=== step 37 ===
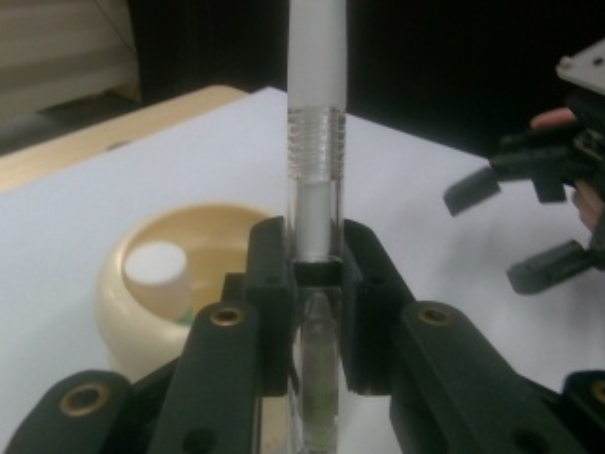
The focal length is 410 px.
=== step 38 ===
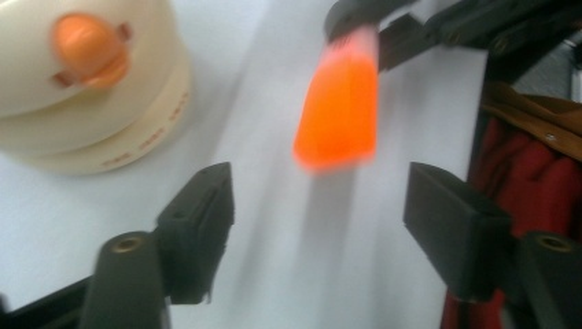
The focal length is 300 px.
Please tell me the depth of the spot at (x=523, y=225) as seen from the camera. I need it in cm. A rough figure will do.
Roughly 23 centimetres.
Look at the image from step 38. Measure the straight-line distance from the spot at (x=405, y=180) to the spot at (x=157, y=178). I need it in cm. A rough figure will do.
~14 centimetres
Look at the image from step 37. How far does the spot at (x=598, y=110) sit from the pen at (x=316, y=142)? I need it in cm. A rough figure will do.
I get 24 centimetres.
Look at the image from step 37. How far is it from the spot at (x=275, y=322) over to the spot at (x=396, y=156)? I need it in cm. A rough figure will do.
Just about 43 centimetres.
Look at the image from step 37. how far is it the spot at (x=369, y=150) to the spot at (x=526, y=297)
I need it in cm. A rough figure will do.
That's roughly 23 centimetres.
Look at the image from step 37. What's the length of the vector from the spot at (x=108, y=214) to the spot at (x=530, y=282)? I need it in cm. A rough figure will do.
approx 31 centimetres
